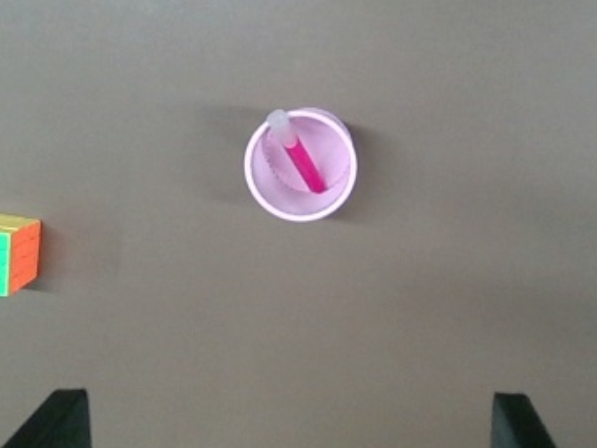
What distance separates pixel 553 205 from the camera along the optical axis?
63.1 cm

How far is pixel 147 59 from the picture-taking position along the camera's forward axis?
25.03 inches

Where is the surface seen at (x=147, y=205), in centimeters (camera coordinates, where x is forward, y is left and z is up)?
(66.8, 14.5, 1.9)

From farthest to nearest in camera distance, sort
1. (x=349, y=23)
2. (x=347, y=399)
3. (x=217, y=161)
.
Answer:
(x=347, y=399) > (x=217, y=161) > (x=349, y=23)

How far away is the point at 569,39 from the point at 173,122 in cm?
37.4

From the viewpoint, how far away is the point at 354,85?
0.623m

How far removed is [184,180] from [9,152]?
0.563 ft

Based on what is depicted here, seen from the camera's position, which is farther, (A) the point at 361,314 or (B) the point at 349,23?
(A) the point at 361,314

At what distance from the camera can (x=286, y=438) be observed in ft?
2.326

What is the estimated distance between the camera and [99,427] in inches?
28.56

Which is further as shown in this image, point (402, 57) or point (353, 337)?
point (353, 337)

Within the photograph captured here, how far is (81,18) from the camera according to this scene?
24.91 inches

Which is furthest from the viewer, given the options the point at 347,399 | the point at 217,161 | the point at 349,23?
the point at 347,399

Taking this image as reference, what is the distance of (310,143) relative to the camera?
0.633 metres

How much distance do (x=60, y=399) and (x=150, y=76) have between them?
0.527 metres

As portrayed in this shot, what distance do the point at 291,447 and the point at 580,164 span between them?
39.9cm

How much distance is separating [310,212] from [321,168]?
8.2 centimetres

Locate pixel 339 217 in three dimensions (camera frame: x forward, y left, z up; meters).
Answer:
(0.653, -0.039, 0.007)

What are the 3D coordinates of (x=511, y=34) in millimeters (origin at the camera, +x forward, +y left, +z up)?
(600, -194, 172)

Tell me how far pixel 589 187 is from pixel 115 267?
0.462m

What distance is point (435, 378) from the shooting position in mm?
680

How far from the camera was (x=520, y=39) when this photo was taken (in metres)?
0.600

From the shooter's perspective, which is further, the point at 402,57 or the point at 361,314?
the point at 361,314
